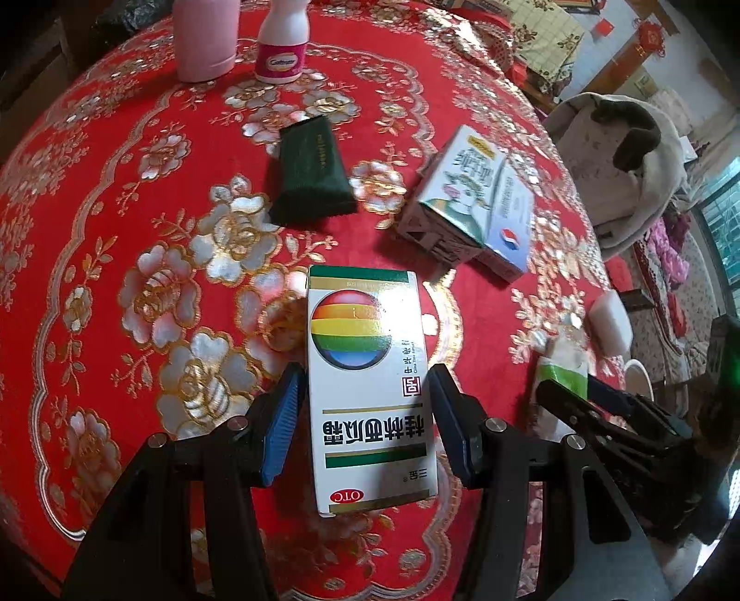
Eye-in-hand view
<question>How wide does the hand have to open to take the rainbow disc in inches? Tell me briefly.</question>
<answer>roughly 1.2 inches</answer>
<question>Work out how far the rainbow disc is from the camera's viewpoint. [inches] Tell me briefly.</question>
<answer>The depth is 4.4 inches.</answer>
